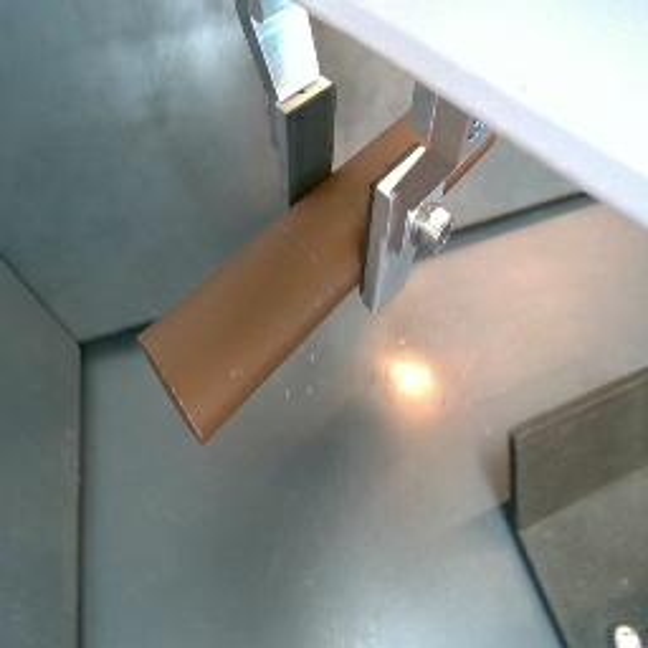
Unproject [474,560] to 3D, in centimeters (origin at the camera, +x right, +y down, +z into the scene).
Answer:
(7.9, 8.7, 19.5)

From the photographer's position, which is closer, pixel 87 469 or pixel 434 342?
pixel 87 469

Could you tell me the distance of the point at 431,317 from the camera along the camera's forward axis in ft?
0.856

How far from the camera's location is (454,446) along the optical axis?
0.222m

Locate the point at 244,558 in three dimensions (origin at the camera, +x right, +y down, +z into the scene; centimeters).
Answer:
(-3.5, 8.4, 19.2)

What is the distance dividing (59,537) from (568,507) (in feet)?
0.815

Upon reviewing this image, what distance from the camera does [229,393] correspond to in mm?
120

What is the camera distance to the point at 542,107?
0.059 metres

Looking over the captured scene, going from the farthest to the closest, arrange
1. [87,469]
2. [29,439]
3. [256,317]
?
[87,469] → [29,439] → [256,317]

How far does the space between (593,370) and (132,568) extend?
0.909 ft

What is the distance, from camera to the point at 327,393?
234 mm

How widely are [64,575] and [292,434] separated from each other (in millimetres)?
116

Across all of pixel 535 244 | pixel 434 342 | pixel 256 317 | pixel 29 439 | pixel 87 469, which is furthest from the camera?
pixel 535 244

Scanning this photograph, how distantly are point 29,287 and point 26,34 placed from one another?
10.1cm

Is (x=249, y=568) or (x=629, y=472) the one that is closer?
(x=249, y=568)

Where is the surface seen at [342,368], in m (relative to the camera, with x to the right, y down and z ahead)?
(0.016, 0.019, 0.242)

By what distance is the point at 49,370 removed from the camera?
210mm

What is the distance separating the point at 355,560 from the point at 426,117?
0.154 m

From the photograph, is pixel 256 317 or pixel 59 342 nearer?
pixel 256 317

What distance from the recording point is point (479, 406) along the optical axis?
0.233 m

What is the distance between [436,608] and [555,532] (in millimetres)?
67

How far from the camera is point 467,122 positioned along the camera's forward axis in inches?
4.25

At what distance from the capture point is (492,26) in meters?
0.063
